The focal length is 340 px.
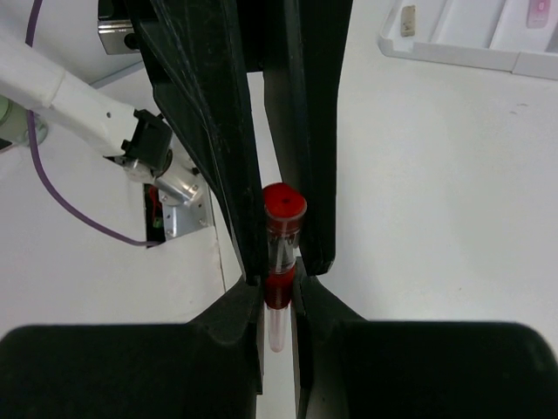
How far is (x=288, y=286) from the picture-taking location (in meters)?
0.11

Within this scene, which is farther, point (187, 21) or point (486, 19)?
point (486, 19)

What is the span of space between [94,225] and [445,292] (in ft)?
1.91

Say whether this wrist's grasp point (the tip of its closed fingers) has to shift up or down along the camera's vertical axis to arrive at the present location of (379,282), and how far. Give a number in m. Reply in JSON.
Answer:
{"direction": "down", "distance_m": 0.069}

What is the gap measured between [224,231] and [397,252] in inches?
10.28

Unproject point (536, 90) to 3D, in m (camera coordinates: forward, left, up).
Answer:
(0.472, -0.350, 0.172)

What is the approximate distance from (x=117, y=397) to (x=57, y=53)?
2.952 ft

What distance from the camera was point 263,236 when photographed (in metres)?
0.08

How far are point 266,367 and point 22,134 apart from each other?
68.7cm

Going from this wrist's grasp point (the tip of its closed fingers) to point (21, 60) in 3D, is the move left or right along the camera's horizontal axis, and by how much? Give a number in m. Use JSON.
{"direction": "left", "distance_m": 0.258}

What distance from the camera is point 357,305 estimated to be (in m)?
0.45

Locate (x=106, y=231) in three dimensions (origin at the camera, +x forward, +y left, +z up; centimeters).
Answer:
(60.4, 31.6, -3.2)

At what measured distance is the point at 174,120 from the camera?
111mm

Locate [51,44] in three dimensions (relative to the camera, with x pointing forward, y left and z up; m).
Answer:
(0.694, 0.479, 0.347)

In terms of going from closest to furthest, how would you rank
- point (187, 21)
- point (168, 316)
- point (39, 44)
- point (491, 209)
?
1. point (187, 21)
2. point (491, 209)
3. point (168, 316)
4. point (39, 44)

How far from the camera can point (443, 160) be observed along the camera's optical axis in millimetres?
479

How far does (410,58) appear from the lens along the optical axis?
21.48 inches

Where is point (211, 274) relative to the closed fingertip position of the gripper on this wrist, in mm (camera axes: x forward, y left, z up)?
(376, 110, -71)

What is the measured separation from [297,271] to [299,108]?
0.209ft

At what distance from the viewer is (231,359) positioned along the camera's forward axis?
1.84 inches

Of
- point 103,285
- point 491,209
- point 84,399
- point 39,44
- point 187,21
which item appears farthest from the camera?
point 39,44

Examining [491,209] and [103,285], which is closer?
[491,209]

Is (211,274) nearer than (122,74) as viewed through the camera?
Yes

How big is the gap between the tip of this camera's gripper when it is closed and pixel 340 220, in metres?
0.36

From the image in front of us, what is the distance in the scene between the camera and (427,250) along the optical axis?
1.465 ft

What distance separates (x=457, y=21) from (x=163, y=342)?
0.66 m

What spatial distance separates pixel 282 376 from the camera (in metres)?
0.45
